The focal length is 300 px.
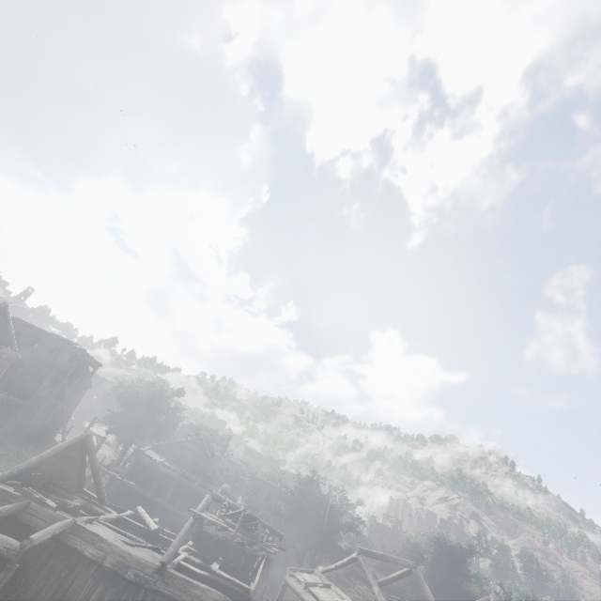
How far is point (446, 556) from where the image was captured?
34.7 metres

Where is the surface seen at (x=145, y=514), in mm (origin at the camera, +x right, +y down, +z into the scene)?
(-10643, 14630, 20578)

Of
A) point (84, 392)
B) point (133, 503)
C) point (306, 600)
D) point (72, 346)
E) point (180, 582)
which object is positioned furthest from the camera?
point (84, 392)

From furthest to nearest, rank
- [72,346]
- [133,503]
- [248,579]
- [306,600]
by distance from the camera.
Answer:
[72,346], [133,503], [306,600], [248,579]

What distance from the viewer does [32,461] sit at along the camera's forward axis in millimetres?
16250

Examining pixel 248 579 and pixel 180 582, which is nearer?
pixel 180 582

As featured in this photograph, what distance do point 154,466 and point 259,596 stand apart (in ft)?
65.2

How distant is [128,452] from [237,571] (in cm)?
6642

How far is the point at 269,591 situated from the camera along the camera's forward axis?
101ft

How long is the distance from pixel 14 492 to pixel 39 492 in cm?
147

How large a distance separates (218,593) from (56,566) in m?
6.94

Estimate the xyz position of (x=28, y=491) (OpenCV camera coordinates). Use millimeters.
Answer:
(-12871, 9047, 14227)

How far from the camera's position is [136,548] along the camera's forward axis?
573 inches

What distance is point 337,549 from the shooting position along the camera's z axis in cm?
3181

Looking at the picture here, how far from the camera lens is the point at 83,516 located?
50.6 feet

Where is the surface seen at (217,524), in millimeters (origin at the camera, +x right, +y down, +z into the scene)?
(-4386, 11820, 15859)

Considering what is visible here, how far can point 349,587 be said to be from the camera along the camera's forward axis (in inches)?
786

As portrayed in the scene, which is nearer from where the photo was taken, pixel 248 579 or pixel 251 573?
pixel 248 579

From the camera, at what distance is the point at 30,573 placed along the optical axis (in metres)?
12.5

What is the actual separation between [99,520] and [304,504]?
24.1m

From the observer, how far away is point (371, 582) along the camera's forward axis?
61.5 feet

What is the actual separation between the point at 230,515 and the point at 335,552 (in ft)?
70.1

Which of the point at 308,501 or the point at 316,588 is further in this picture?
the point at 308,501
